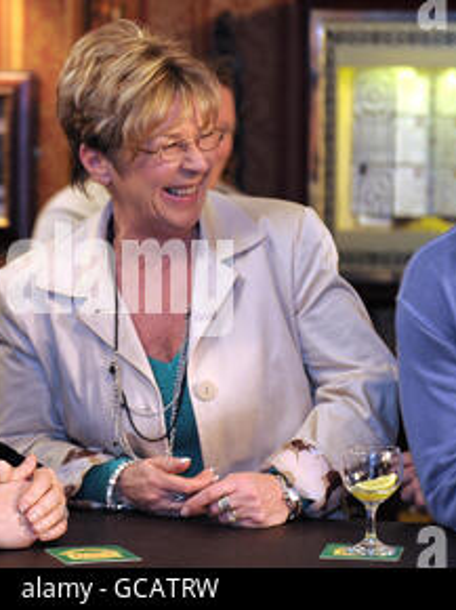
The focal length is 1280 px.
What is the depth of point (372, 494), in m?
2.279
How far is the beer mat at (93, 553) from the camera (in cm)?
220.3
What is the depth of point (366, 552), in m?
2.201
